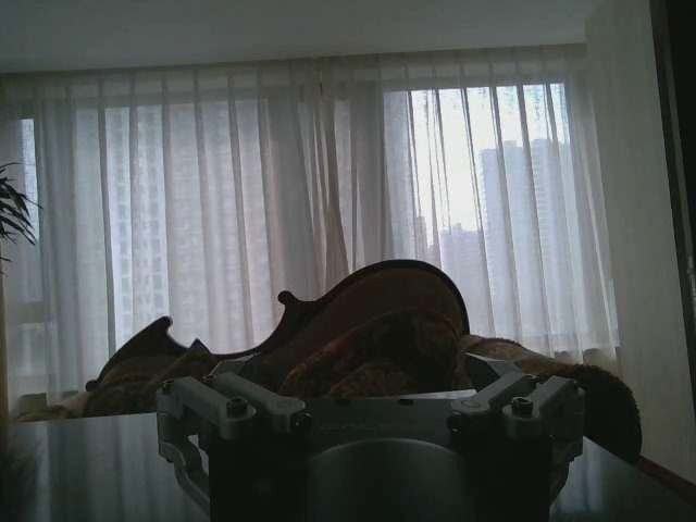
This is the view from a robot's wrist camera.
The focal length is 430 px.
Relative to the camera, is the spot at pixel column 574, row 73 farther off than the spot at pixel column 34, row 472? Answer: yes
Depth estimate for the spot at pixel column 390, row 243, please. (Unit: cm) Number only. Answer: 253
the camera and the spot at pixel column 420, row 252 more than 600 cm apart? Answer: no
How far away from the viewer does the spot at pixel column 546, row 220 sit, in cm? Number only. Answer: 254
What depth does the camera see the spot at pixel column 16, row 151 at, in cm? Number only. Answer: 249
please estimate depth for the spot at pixel column 467, row 157
(Unit: cm) Number only. Answer: 257
